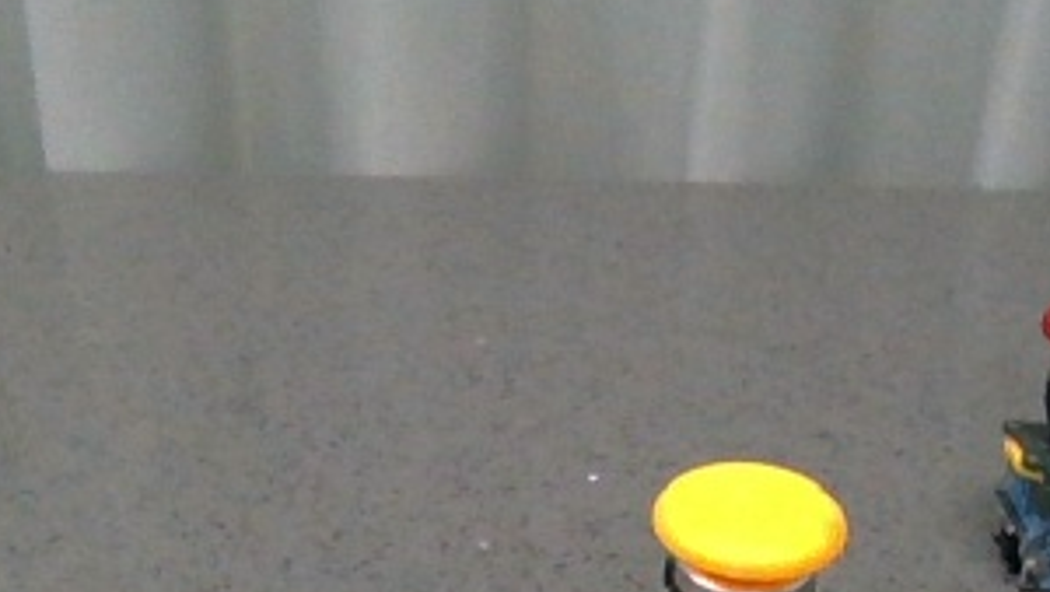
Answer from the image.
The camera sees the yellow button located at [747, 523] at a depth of 278 millimeters.
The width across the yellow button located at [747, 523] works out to 37 millimeters.
